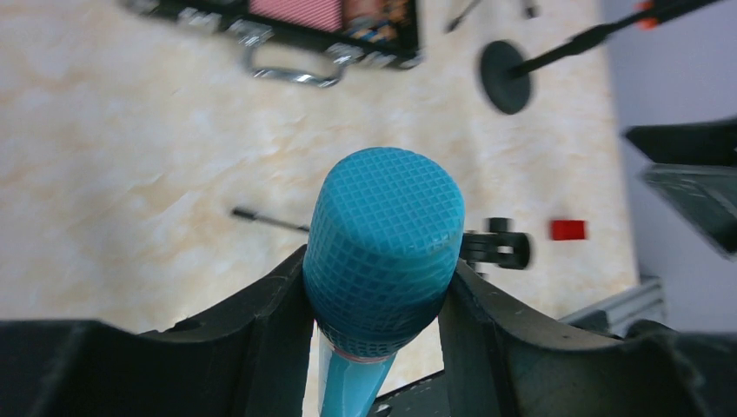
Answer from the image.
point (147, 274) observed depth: 31.5 centimeters
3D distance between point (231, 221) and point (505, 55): 44.9 centimeters
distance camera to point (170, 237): 32.6 centimeters
